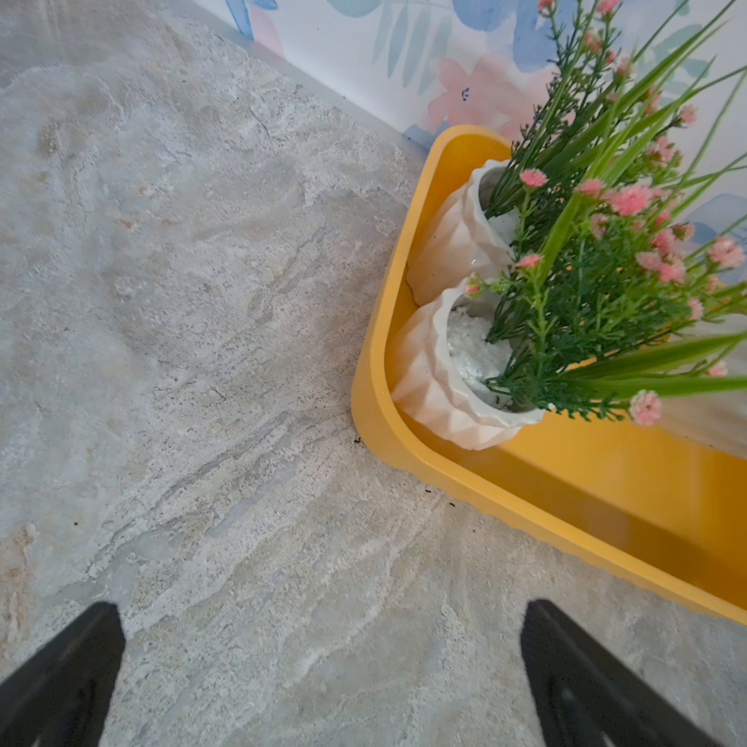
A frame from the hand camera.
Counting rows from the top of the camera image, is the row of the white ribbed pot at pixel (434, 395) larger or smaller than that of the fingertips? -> smaller
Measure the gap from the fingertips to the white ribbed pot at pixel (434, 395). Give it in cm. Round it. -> about 15 cm
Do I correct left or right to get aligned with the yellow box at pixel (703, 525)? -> right
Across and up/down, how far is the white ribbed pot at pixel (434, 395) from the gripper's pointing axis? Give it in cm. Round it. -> 6 cm to the right / 2 cm down
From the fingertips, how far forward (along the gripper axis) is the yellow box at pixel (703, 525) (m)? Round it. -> about 0.19 m
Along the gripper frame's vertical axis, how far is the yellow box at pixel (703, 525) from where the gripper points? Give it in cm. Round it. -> 17 cm down
